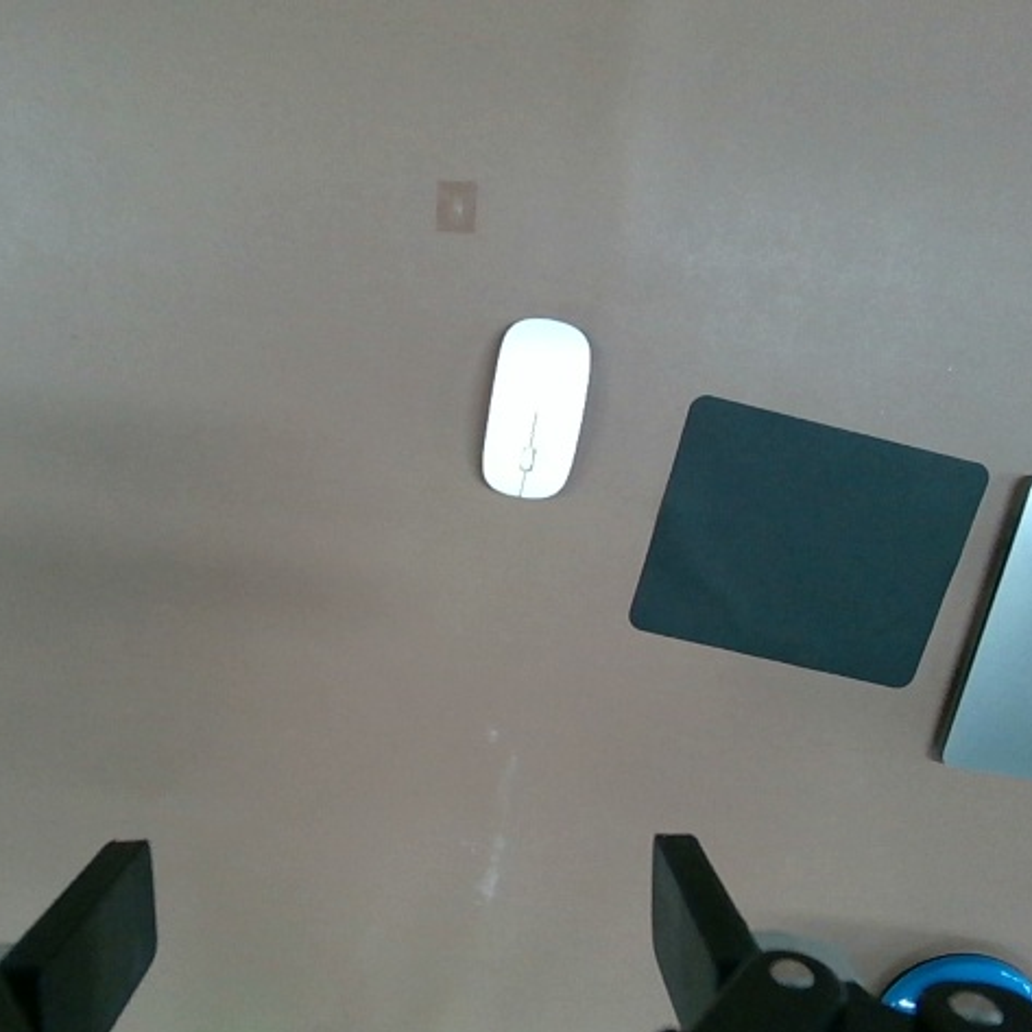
length the mouse located at (535,409) please -> Probably 11.4 cm.
Does the mouse located at (535,409) measure wider than 9.9 cm across? -> No
please estimate depth for the mouse located at (535,409) -> Roughly 53.5 cm.
